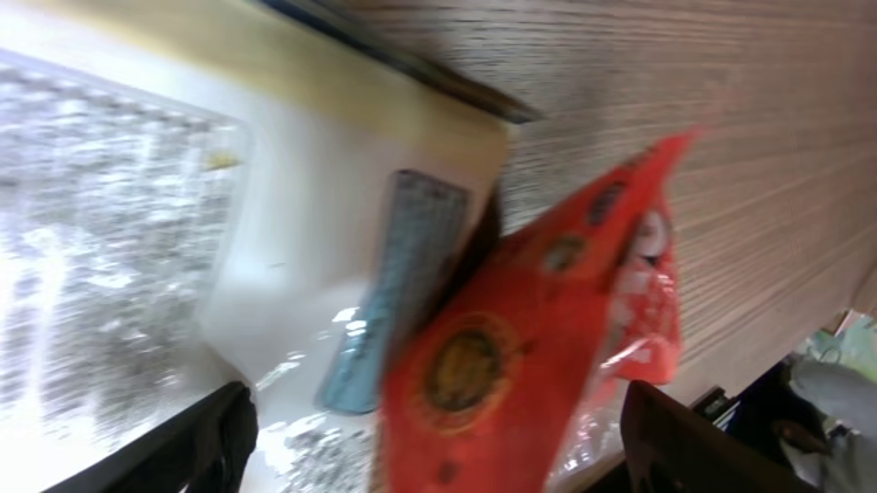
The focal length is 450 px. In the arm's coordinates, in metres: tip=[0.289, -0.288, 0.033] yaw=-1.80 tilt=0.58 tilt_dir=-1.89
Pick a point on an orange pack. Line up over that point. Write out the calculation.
Orange pack: at (558, 322)
Where the gripper would land: (436, 404)
Offset right in the image ≈ 0.023 m
Offset up in the image ≈ 0.020 m
Image right, in the arm's axes = (cos(yaw), sin(yaw)) = (cos(-1.80), sin(-1.80)) = (-0.227, -0.974)
Image up, in the arm's axes = (-sin(yaw), cos(yaw)) = (0.974, -0.227)
Move = offset right × image right + offset up × image up = 0.023 × (-0.227, -0.974) + 0.020 × (0.974, -0.227) = (0.014, -0.027) m
Target = tip + move = (0.289, -0.288) + (0.014, -0.027) = (0.303, -0.315) m
Length of the move = √(0.014² + (-0.027)²) = 0.030 m
Already lined up (within 0.02 m)? 0.030 ≥ 0.02, so no
